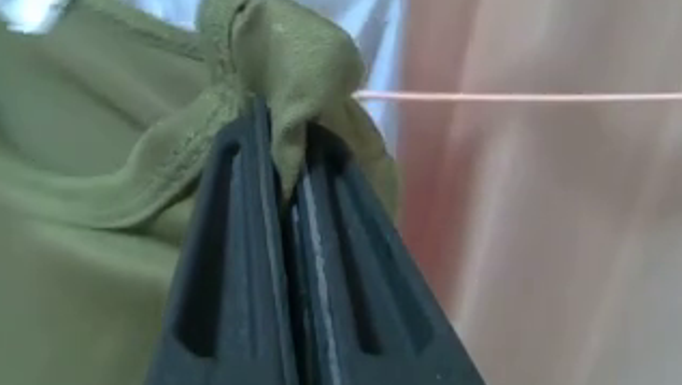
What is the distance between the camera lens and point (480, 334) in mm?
819

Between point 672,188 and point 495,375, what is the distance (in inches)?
11.31

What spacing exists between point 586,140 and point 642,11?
126mm

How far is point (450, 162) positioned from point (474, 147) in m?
0.03

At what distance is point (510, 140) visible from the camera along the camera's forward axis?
2.399ft

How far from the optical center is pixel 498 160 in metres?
0.74

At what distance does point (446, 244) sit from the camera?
0.81 m

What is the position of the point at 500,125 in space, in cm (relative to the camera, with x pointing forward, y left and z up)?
(73.2, -15.7, 6.8)

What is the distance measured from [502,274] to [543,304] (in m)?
0.05

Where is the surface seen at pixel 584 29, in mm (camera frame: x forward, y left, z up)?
(674, -220, 151)

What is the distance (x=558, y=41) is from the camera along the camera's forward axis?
0.68 metres

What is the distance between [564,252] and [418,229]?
157mm

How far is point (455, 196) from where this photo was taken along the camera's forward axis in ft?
2.58

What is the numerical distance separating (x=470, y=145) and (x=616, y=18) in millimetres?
180

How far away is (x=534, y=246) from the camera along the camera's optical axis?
0.76 meters

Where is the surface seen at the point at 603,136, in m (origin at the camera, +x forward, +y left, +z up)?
(0.700, -0.244, 0.054)

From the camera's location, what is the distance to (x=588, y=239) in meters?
0.74

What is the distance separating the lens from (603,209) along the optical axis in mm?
722
